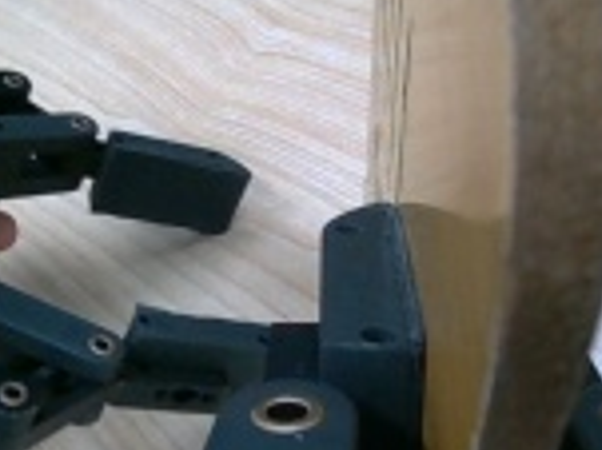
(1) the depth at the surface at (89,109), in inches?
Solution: It's roughly 12.8 inches from the lens.
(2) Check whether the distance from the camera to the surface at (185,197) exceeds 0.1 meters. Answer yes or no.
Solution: yes
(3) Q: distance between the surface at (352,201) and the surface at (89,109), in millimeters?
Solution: Roughly 128 millimeters.
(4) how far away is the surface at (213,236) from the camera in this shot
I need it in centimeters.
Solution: I'd estimate 25.5 centimeters.
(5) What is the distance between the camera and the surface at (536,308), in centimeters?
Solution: 5.1 centimeters, roughly.
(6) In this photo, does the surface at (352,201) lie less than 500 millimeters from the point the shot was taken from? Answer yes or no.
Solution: yes
